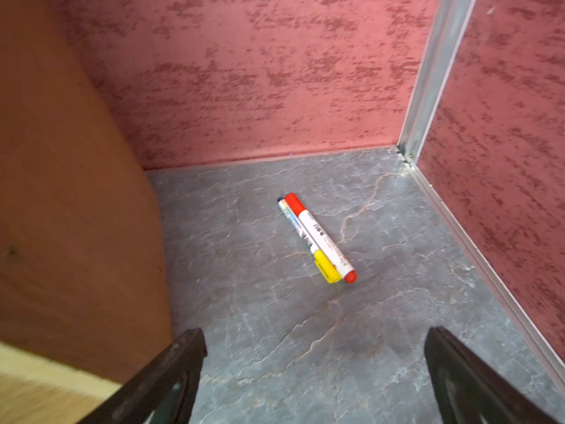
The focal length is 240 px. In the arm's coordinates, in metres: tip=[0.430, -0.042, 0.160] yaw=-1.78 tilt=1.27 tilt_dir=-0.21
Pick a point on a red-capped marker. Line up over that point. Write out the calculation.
Red-capped marker: at (320, 236)
Going straight down, the gripper lands at: (316, 411)
Error right in the image ≈ 0.006 m
Error up in the image ≈ 0.153 m
Image right, in the arm's axes = (cos(yaw), sin(yaw)) = (cos(-1.78), sin(-1.78)) = (-0.208, -0.978)
Image up, in the arm's axes = (-sin(yaw), cos(yaw)) = (0.978, -0.208)
Move = error right * image right + error up * image up = 0.006 * (-0.208, -0.978) + 0.153 * (0.978, -0.208) = (0.148, -0.038) m
Target = tip + move = (0.430, -0.042) + (0.148, -0.038) = (0.578, -0.080) m
Distance to move = sqrt(0.148^2 + (-0.038)^2) = 0.153 m
Lined up to begin with (within 0.02 m)? 0.153 >= 0.02, so no
